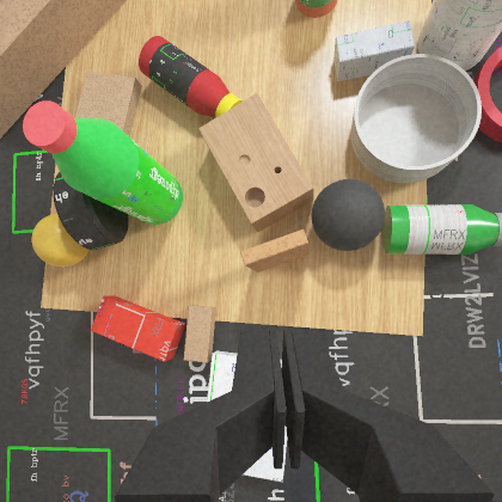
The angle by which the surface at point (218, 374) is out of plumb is 90 deg.
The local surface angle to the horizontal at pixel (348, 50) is 0 deg.
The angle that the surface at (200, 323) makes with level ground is 0 deg.
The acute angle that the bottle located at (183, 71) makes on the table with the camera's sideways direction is 39 deg.
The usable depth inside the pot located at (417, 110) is 4.2 cm.
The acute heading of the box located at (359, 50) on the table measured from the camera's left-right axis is 7 deg.
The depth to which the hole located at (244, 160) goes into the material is 0.3 cm.
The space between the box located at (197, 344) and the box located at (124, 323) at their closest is 0.7 cm.
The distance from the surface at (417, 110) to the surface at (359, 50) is 8.4 cm.
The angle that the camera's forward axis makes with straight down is 11 deg.
